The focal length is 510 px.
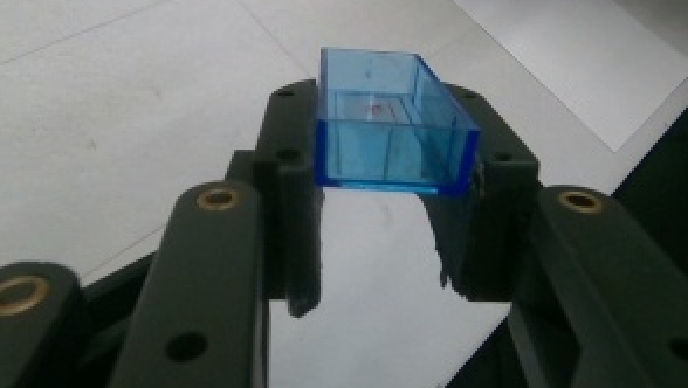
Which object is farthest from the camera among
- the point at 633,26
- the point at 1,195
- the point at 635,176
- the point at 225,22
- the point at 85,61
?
the point at 633,26

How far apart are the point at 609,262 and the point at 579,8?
0.941 ft

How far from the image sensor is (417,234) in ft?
0.682

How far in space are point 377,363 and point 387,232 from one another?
5.0 cm

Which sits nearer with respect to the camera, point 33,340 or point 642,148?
point 33,340

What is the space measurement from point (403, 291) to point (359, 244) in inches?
0.96

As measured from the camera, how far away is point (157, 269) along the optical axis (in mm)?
65

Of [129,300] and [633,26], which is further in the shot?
[633,26]

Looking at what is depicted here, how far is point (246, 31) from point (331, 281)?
4.82 inches

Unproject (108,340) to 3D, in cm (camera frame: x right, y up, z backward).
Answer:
(-3.1, -1.9, -6.8)

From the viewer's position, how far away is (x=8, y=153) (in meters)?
0.179

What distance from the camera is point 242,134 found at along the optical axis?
20.7cm

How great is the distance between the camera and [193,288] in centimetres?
6.3

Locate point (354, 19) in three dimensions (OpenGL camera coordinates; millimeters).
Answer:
(5, 88, -253)

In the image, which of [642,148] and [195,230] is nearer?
[195,230]

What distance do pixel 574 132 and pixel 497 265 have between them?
0.622ft

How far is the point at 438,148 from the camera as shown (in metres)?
0.093

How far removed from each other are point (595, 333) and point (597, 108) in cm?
23.9

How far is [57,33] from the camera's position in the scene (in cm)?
20.5

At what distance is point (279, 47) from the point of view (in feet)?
0.762

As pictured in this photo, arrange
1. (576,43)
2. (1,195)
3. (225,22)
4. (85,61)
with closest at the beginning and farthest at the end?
(1,195) → (85,61) → (225,22) → (576,43)

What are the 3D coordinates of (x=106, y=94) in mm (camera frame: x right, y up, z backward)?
(-95, 40, -199)

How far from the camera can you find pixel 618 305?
0.061 m
